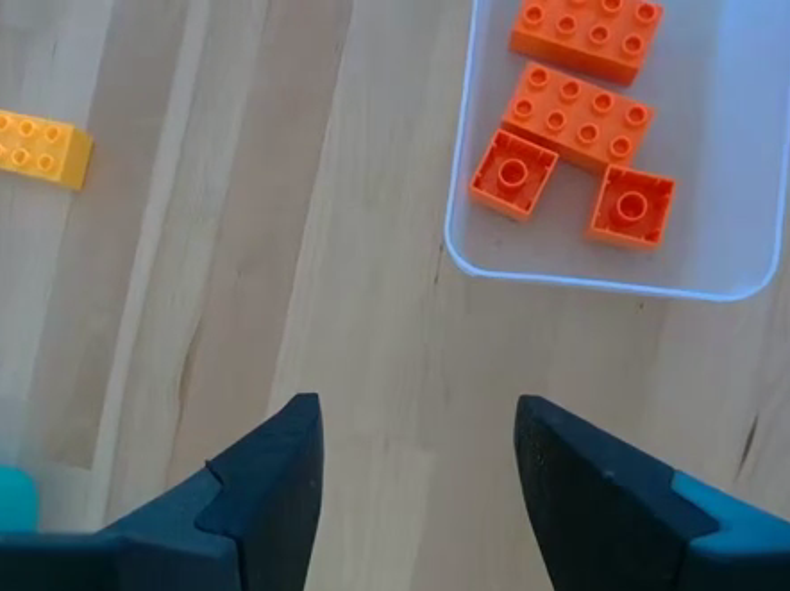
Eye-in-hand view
**Question:** If the eight-stud orange block at 29,145 slid sideways at a constant speed, which way, right or left, would get it out of the photo sooner?
**Answer:** Left

**Question:** Which way would a fan aimed from the four-stud red-orange block at 517,163 at the eight-stud orange block at 29,145 push the air, left or right as seen by the camera?
**Answer:** Left

